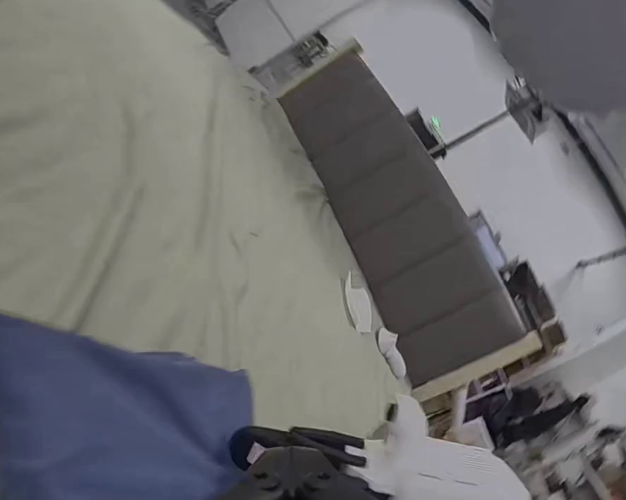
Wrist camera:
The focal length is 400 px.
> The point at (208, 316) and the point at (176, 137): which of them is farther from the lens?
The point at (176, 137).
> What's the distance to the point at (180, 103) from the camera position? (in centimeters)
65.7 centimetres.
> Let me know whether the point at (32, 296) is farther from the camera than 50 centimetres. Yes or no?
No.
